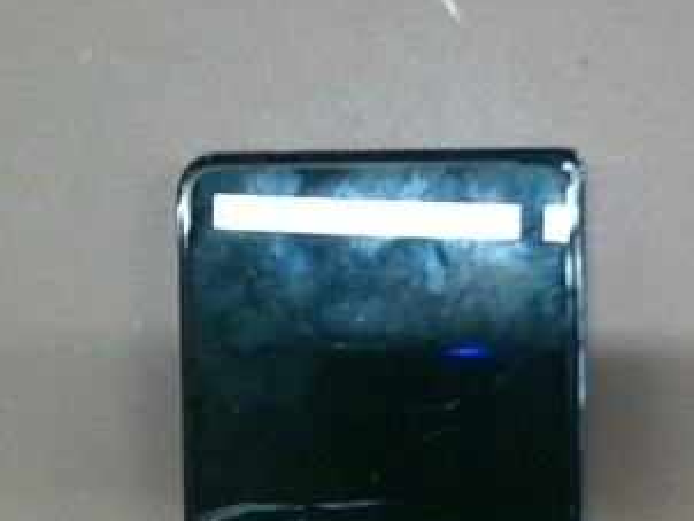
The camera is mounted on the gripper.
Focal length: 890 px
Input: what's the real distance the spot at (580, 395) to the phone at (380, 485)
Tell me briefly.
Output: Approximately 3.7 centimeters.
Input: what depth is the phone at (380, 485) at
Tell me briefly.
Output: Approximately 14.9 centimeters.
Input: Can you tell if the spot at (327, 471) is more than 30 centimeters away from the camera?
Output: No.
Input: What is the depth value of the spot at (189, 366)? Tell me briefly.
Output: Roughly 15.6 centimeters from the viewpoint.
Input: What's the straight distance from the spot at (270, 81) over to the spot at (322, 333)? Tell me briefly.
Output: About 4.8 centimeters, straight-line.
